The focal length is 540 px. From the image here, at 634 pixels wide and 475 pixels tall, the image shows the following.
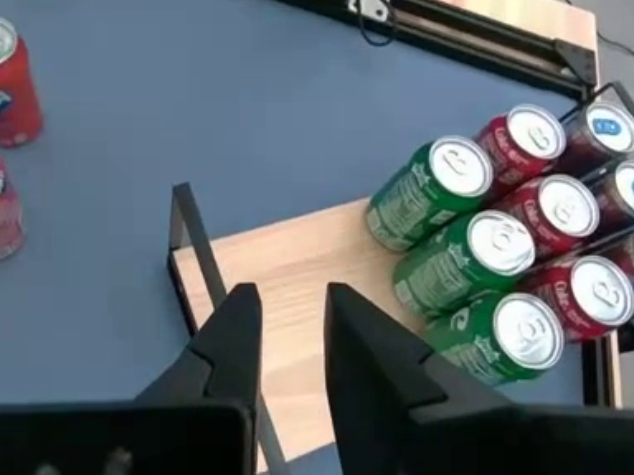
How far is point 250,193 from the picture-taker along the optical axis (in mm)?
557

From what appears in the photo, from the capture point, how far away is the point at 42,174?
1.613 feet

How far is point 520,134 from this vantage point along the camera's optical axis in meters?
0.472

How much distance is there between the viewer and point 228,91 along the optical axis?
23.39 inches

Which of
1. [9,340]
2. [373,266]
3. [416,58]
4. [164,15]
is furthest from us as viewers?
[416,58]

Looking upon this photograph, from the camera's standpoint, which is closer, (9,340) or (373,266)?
(9,340)

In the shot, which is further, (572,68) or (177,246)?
(572,68)

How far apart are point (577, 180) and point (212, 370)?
0.464m

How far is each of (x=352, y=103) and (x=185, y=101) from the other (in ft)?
0.654

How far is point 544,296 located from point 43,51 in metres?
0.539

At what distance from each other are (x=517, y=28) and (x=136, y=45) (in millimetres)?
519

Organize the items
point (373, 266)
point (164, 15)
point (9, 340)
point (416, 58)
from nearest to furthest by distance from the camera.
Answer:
point (9, 340) < point (373, 266) < point (164, 15) < point (416, 58)

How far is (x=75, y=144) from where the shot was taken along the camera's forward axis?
1.684 ft

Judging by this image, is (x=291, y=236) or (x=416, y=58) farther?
(x=416, y=58)

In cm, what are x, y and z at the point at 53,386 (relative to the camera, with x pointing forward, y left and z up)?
(43.3, 22.4, -12.8)

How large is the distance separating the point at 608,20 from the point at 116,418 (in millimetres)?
2850

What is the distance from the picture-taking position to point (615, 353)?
0.623 metres

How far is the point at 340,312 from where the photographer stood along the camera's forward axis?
0.297 feet

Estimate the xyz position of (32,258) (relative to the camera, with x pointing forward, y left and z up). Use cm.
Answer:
(46.3, 26.2, -1.9)

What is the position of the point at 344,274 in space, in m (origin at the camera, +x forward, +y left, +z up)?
(0.507, -0.023, -0.034)

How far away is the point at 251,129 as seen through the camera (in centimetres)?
58.6

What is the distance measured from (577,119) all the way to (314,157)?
252 mm

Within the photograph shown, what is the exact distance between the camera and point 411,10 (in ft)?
2.378
